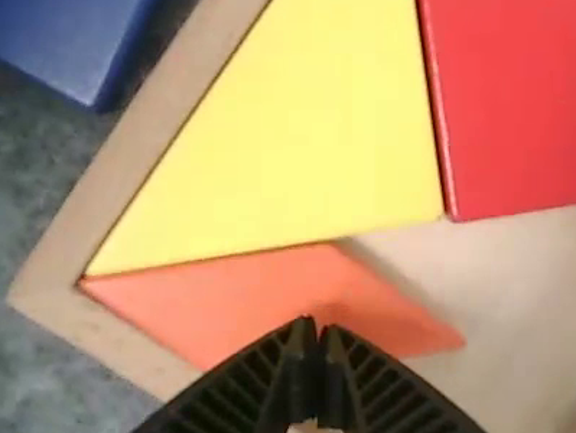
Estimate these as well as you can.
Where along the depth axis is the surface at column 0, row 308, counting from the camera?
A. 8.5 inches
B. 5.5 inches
B
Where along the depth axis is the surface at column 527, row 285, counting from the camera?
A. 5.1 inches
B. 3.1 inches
A
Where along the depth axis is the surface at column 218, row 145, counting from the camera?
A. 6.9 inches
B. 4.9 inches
B
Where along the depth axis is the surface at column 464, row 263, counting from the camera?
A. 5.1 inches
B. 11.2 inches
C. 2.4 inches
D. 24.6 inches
A
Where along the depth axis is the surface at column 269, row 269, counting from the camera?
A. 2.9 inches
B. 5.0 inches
B
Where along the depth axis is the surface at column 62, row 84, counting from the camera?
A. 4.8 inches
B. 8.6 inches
A
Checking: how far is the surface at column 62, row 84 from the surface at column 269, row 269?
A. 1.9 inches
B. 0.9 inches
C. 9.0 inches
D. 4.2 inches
A
